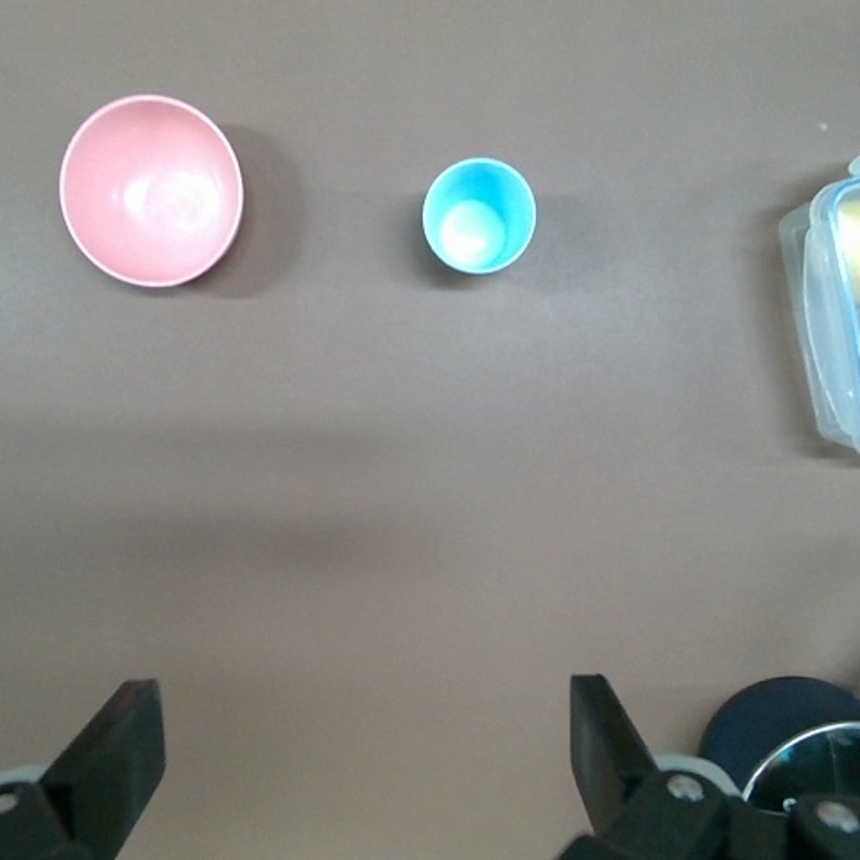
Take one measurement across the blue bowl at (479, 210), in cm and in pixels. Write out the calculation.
Real size: about 8.7 cm
Edge pixels: (479, 158), (479, 273)
Size in the image = 273 - 158 = 115 px
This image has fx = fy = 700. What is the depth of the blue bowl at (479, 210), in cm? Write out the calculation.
Depth = focal length * real size / size in the image = 700 * 8.7 / 115 = 53.0 cm
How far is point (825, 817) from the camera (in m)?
0.094
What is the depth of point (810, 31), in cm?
52.4
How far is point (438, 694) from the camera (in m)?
0.597
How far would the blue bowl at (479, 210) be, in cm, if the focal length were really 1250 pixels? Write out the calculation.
Depth = focal length * real size / size in the image = 1250 * 8.7 / 115 = 94.6 cm
